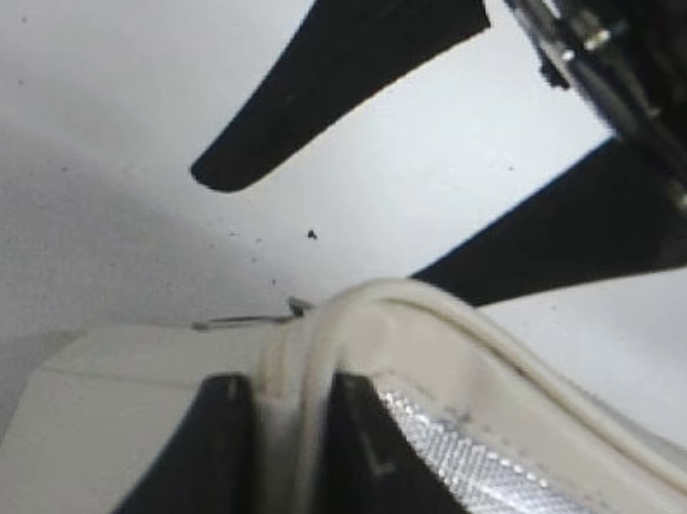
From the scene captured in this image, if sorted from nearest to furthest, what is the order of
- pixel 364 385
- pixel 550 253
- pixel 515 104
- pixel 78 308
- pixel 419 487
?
pixel 419 487, pixel 364 385, pixel 550 253, pixel 78 308, pixel 515 104

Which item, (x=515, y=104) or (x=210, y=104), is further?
(x=515, y=104)

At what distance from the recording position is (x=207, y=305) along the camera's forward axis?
27.2cm

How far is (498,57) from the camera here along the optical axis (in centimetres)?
34.5

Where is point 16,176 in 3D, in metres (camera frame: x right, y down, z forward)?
(-0.098, -0.024, 0.247)

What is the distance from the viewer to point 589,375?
0.355 metres

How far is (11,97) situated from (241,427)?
18.6 centimetres

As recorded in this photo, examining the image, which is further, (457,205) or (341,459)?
(457,205)

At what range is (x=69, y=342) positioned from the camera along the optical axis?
0.249 meters

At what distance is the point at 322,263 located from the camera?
294 mm

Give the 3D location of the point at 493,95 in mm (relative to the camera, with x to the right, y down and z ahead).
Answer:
(59, -65, 341)

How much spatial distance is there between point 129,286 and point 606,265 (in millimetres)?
146

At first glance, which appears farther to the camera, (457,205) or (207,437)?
(457,205)

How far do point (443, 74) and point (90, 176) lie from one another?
14.5 centimetres

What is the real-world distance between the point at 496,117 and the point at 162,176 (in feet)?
0.465

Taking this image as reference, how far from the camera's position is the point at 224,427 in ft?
0.326

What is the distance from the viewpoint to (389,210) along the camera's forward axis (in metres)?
0.310

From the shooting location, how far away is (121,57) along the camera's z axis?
10.50 inches

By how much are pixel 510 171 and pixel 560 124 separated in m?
0.036

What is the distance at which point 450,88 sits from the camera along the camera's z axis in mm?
330

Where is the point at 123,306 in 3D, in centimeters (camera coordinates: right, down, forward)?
(-6.8, 1.6, 25.8)

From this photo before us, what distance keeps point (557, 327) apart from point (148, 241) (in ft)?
0.562

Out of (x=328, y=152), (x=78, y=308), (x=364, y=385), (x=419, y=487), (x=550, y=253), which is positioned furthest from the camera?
(x=328, y=152)
